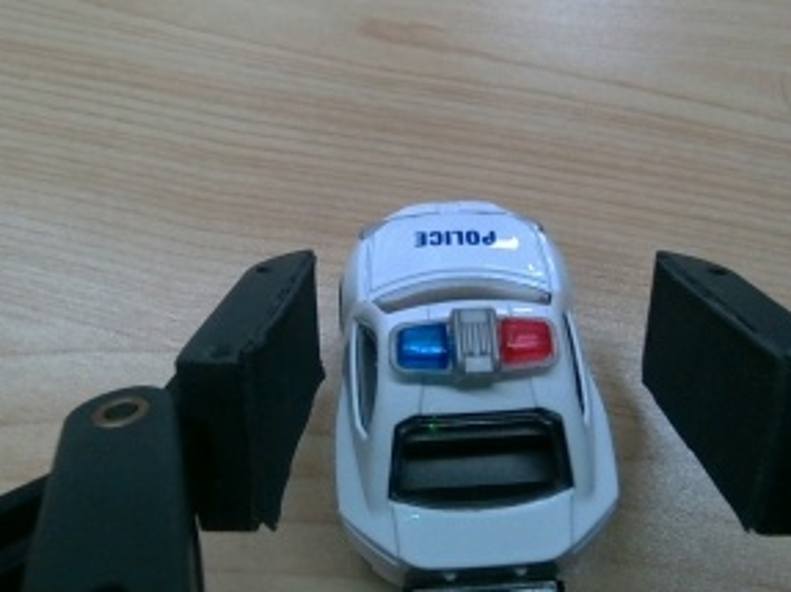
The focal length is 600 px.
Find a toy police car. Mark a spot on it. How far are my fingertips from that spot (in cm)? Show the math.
Where the fingertips would meet: pixel (479, 295), depth ~ 11.2 cm
Toy police car: pixel (478, 483), depth ~ 8.0 cm
Forward = object depth - fingertip depth = 8.0 - 11.2 = -3.2 cm
Right of the fingertips ~ -0.3 cm
Down from the fingertips ~ 2.3 cm
Straight-line distance = sqrt(forward**2 + right**2 + down**2) = sqrt((-3.2)**2 + (-0.3)**2 + 2.3**2) = 4.0 cm
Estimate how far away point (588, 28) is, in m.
0.157
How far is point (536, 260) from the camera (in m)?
0.102
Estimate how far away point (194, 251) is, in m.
0.127
